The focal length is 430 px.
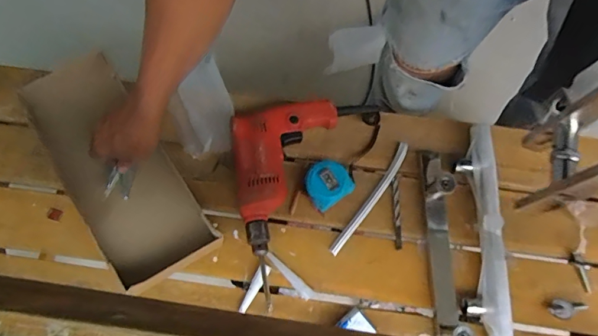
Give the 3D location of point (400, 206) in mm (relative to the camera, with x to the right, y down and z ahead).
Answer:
(151, 60, 676)

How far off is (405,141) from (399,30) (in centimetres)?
16.8

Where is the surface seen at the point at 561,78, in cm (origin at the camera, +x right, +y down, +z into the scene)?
(28.5, -9.6, 51.7)

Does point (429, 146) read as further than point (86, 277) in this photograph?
Yes

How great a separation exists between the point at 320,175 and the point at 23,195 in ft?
1.533

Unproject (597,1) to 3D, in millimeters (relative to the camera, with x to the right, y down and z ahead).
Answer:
(271, -151, 441)

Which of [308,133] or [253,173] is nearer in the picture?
[253,173]

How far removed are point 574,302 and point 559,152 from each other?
0.789ft

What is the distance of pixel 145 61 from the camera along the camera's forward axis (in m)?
0.494

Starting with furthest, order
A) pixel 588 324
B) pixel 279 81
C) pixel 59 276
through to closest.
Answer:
pixel 279 81
pixel 588 324
pixel 59 276

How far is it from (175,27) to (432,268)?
48.6 centimetres

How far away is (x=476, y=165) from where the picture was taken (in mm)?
684

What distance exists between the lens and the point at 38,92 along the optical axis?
24.94 inches

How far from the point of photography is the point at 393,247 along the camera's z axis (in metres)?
0.659

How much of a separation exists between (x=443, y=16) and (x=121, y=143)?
450 mm

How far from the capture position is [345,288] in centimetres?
63.5

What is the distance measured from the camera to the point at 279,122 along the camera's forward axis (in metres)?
0.660

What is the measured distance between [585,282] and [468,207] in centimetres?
19.4

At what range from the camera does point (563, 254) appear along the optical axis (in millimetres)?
687

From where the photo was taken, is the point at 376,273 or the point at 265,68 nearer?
the point at 376,273

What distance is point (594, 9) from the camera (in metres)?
0.448

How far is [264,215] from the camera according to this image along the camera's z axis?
2.025ft

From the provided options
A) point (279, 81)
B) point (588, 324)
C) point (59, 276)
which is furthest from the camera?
point (279, 81)
